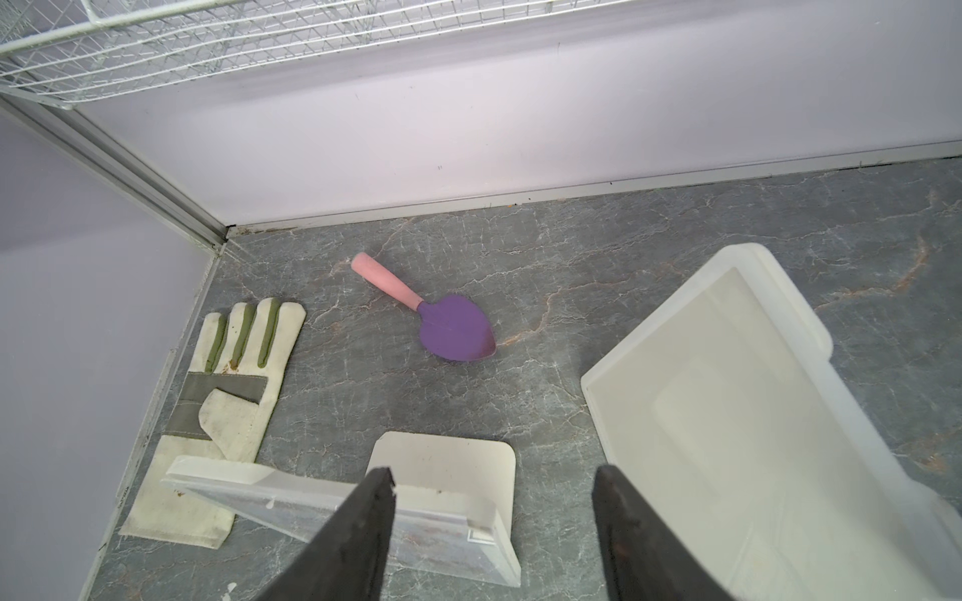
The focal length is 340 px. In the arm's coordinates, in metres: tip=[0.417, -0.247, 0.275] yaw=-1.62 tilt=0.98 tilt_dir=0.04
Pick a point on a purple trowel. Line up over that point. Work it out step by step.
Purple trowel: at (456, 328)
Going straight down, the gripper lands at: (520, 492)
Error right in the image: about -0.066 m
Error up in the image: about 0.158 m
Image right, in the arm's axes = (cos(yaw), sin(yaw)) = (cos(-1.62), sin(-1.62)) = (-0.049, -0.999)
Image up, in the arm's axes = (-sin(yaw), cos(yaw)) = (0.999, -0.049)
Move = error right * image right + error up * image up = -0.066 * (-0.049, -0.999) + 0.158 * (0.999, -0.049) = (0.161, 0.058) m
Goal = tip + move = (0.417, -0.247) + (0.161, 0.058) = (0.578, -0.189) m
Distance to move = sqrt(0.161^2 + 0.058^2) = 0.171 m
Lined up before the move (within 0.02 m)? 0.171 >= 0.02, so no
